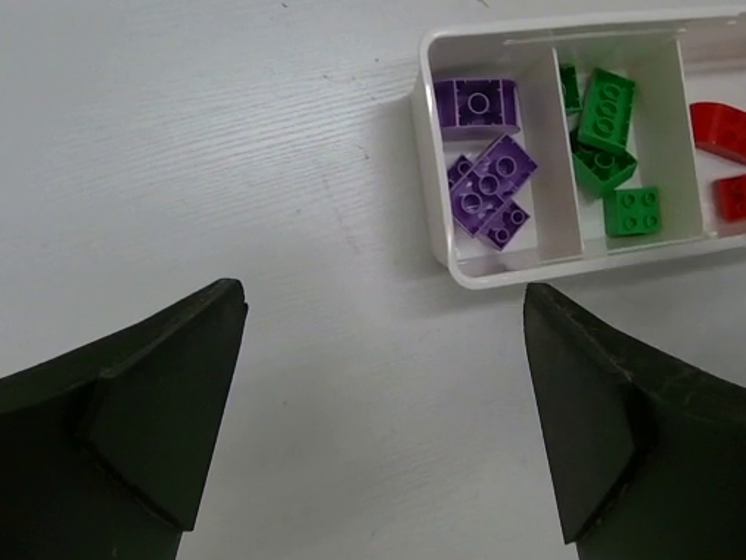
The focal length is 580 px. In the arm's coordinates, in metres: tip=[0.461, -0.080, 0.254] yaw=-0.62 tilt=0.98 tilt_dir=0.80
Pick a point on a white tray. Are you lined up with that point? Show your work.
White tray: at (718, 55)
Where the gripper would land if it went straight down: (315, 283)
Gap right in the picture ≈ 0.296 m
Gap up in the picture ≈ 0.172 m
Picture right, in the arm's axes = (cos(yaw), sin(yaw)) = (cos(-0.62), sin(-0.62)) = (0.814, -0.581)
Picture up, in the arm's axes = (-sin(yaw), cos(yaw)) = (0.581, 0.814)
Move = gap right × picture right + gap up × picture up = 0.296 × (0.814, -0.581) + 0.172 × (0.581, 0.814) = (0.341, -0.032) m
New position = tip + move = (0.461, -0.080) + (0.341, -0.032) = (0.802, -0.112) m
Distance to move = √(0.341² + (-0.032)²) = 0.342 m
Lined up (within 0.02 m)? 0.342 ≥ 0.02, so no
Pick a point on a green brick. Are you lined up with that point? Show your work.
Green brick: at (630, 210)
Where the gripper would land if it went straight down: (315, 283)
Gap right in the picture ≈ 0.214 m
Gap up in the picture ≈ 0.051 m
Picture right, in the arm's axes = (cos(yaw), sin(yaw)) = (cos(-0.62), sin(-0.62)) = (0.814, -0.581)
Picture up, in the arm's axes = (-sin(yaw), cos(yaw)) = (0.581, 0.814)
Move = gap right × picture right + gap up × picture up = 0.214 × (0.814, -0.581) + 0.051 × (0.581, 0.814) = (0.204, -0.083) m
New position = tip + move = (0.461, -0.080) + (0.204, -0.083) = (0.665, -0.163) m
Distance to move = √(0.204² + (-0.083)²) = 0.220 m
Lined up (within 0.02 m)? 0.220 ≥ 0.02, so no
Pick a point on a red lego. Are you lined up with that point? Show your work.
Red lego: at (729, 131)
Where the gripper would land if it went straight down: (315, 283)
Gap right in the picture ≈ 0.297 m
Gap up in the picture ≈ 0.111 m
Picture right, in the arm's axes = (cos(yaw), sin(yaw)) = (cos(-0.62), sin(-0.62)) = (0.814, -0.581)
Picture up, in the arm's axes = (-sin(yaw), cos(yaw)) = (0.581, 0.814)
Move = gap right × picture right + gap up × picture up = 0.297 × (0.814, -0.581) + 0.111 × (0.581, 0.814) = (0.306, -0.082) m
New position = tip + move = (0.461, -0.080) + (0.306, -0.082) = (0.767, -0.162) m
Distance to move = √(0.306² + (-0.082)²) = 0.317 m
Lined up (within 0.02 m)? 0.317 ≥ 0.02, so no
